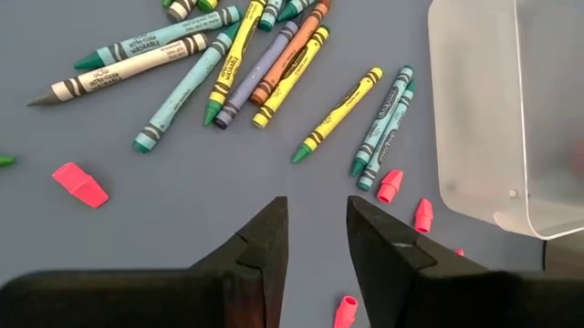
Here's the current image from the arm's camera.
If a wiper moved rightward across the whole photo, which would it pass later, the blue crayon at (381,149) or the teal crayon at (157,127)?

the blue crayon

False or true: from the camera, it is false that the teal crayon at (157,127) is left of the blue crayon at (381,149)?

false

